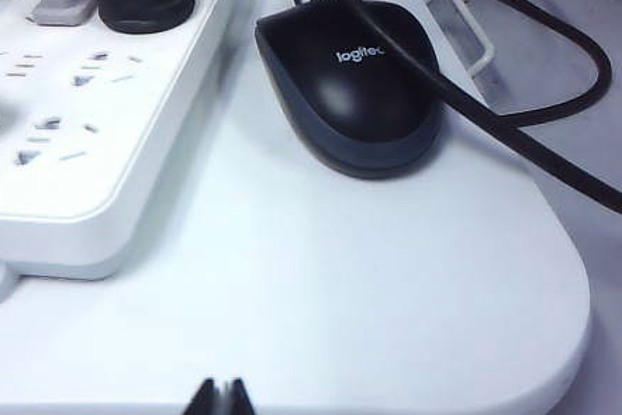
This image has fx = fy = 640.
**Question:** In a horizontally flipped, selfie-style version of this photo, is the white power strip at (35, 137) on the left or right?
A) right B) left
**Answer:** A)

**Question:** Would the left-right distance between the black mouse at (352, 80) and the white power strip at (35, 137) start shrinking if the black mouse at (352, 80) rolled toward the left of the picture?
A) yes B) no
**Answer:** A)

